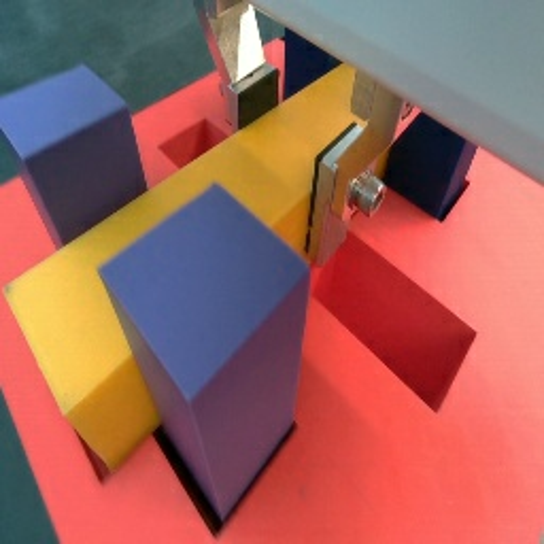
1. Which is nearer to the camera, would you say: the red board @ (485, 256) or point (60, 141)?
Between point (60, 141) and the red board @ (485, 256), the nearer to the camera turns out to be point (60, 141).
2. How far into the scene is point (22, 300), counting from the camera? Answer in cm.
The camera is separated from point (22, 300) by 8.8 centimeters.
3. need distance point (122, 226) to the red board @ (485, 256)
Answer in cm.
The 3D distance between point (122, 226) and the red board @ (485, 256) comes to 14.6 centimeters.
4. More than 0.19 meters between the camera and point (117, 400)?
no
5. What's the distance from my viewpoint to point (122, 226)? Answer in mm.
Point (122, 226) lies at roughly 104 millimeters from the camera.
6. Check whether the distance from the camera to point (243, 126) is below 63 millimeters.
no
